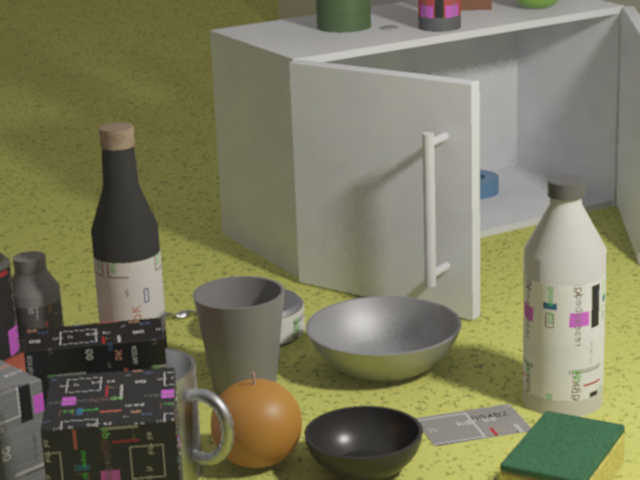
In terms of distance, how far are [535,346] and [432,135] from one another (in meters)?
0.24

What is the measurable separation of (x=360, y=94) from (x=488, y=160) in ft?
1.59

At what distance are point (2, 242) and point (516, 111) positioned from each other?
66.1 cm

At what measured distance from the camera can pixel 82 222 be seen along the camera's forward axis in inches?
71.64

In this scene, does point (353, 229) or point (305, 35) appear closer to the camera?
point (353, 229)

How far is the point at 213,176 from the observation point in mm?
1981

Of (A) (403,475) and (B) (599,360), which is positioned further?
(B) (599,360)

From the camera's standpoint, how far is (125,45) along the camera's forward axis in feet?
9.19

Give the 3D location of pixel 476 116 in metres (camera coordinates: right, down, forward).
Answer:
(0.146, -0.115, 1.416)

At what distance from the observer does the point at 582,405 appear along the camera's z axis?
127.2 cm

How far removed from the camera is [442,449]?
4.025ft

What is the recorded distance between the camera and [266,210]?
1648 millimetres

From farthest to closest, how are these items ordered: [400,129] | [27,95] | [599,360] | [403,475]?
[27,95]
[400,129]
[599,360]
[403,475]

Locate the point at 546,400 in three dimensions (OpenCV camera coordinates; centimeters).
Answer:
(19.0, 13.4, 127.4)

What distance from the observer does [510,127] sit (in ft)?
6.34

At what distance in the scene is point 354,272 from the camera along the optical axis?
5.072 ft

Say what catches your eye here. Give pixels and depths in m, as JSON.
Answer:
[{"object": "bowl", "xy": [384, 336], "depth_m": 1.425}, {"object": "bottle", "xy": [125, 236], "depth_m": 1.328}]

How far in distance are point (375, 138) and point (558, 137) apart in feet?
1.49
